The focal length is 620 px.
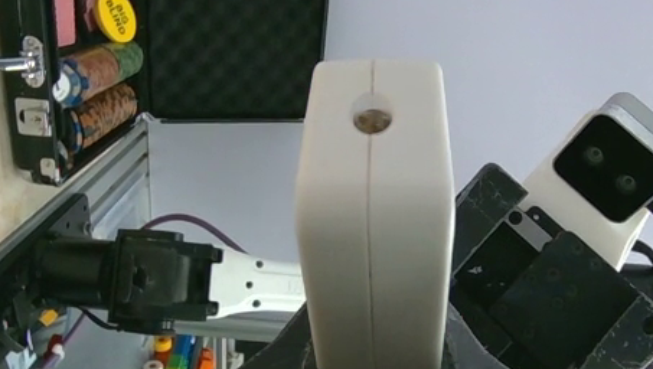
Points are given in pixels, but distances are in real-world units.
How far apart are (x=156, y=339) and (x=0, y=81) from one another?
527 mm

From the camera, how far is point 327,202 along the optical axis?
76 mm

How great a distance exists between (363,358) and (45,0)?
0.463m

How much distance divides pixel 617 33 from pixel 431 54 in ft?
0.764

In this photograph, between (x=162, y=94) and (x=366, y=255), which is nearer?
(x=366, y=255)

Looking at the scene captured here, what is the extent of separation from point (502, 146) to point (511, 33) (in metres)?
0.145

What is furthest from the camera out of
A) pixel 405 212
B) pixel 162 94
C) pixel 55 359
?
pixel 162 94

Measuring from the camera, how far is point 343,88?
0.290 ft

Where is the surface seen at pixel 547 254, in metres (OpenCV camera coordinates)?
(0.095, 0.030, 0.258)

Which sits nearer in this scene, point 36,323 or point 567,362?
point 567,362

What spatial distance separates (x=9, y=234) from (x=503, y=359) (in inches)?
16.84

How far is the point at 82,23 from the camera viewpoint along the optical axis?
0.582 m

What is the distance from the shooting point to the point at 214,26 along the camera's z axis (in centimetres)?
72.1

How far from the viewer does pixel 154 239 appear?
52.8 centimetres

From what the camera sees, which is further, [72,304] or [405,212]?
[72,304]

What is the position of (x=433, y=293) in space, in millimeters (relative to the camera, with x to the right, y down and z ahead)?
(14, 15, 82)

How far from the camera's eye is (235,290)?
550mm

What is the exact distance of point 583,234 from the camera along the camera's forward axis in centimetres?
27.1

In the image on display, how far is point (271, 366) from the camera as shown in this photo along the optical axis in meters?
0.096

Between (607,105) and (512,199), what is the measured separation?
2.26 inches

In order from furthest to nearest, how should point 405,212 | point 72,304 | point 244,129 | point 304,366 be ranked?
point 244,129, point 72,304, point 304,366, point 405,212

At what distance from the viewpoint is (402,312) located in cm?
8.4

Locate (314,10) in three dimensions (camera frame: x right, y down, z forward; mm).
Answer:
(-12, -200, 744)
